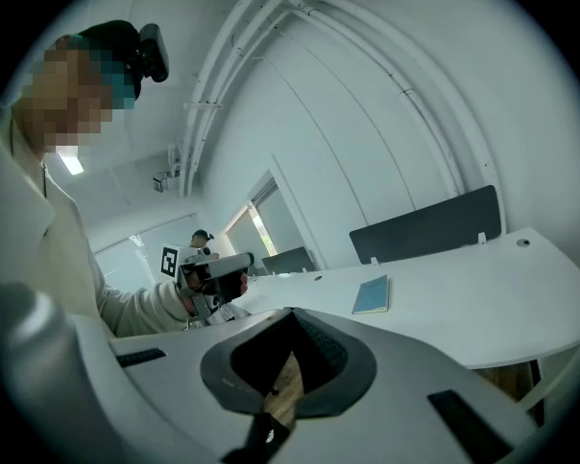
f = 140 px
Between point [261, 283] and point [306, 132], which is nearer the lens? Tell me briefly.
Point [306, 132], it seems.
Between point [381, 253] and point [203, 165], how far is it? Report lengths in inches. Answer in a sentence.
It's about 117.4 inches.
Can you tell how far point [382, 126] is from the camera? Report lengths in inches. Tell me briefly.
24.7 inches from the camera.
